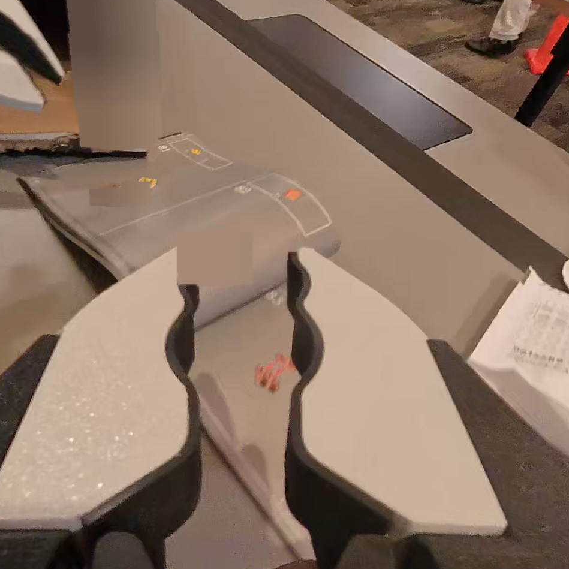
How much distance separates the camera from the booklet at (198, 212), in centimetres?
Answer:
25.9 centimetres.
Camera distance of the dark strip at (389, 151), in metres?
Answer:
0.412 metres.
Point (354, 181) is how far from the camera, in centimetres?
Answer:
37.2 centimetres.
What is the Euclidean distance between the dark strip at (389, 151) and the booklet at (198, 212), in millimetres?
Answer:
215 millimetres.
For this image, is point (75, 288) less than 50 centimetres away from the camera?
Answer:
Yes.
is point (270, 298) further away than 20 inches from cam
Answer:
No.
